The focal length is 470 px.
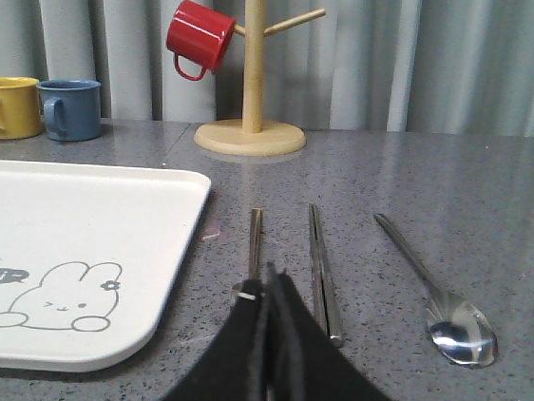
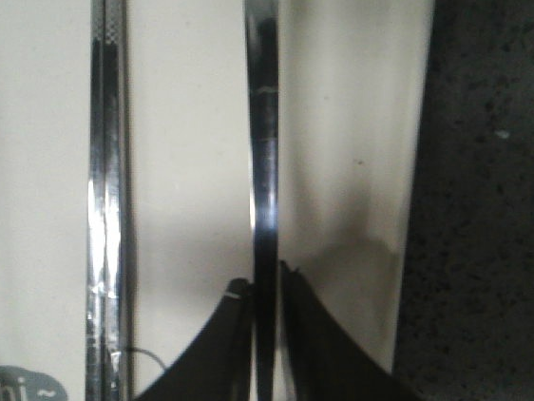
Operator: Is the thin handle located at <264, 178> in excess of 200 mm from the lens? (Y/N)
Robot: N
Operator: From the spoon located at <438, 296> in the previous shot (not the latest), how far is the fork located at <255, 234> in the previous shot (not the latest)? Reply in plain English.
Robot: I get 141 mm.
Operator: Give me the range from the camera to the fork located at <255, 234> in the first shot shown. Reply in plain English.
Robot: It's about 372 mm away.
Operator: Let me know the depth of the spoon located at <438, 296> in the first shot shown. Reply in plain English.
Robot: Depth: 305 mm.
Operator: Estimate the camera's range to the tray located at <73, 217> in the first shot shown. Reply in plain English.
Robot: Somewhere near 384 mm.
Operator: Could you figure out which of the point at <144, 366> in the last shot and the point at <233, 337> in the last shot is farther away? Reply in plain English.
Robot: The point at <144, 366> in the last shot is farther.
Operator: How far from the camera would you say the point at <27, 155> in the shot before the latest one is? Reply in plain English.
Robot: It's roughly 529 mm from the lens.
